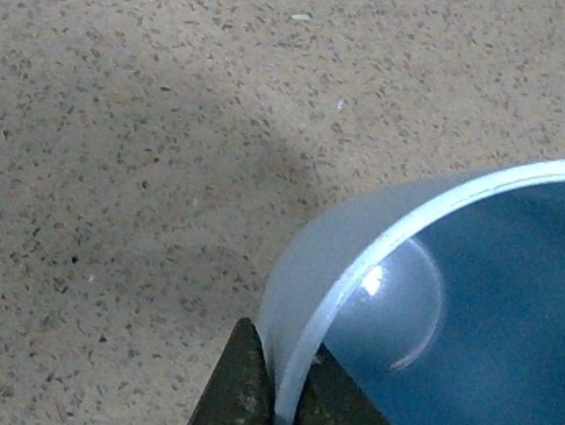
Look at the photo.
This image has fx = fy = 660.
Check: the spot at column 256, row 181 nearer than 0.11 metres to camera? no
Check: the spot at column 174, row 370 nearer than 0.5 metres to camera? yes
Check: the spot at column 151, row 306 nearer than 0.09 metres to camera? no
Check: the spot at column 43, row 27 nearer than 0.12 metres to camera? no
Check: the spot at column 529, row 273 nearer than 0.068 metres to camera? no
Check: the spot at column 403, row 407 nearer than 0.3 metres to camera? yes
